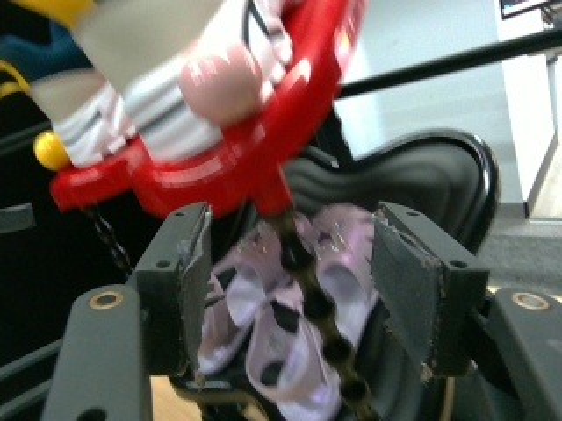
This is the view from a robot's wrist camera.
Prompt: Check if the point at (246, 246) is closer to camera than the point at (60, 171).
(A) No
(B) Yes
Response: A

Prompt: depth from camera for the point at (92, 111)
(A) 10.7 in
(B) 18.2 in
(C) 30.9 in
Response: A

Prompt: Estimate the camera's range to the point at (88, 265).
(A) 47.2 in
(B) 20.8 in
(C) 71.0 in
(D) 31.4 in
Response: A

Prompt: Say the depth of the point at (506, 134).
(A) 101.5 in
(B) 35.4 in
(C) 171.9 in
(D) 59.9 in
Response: D

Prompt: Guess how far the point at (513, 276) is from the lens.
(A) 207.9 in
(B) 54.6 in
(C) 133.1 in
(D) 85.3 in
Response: B

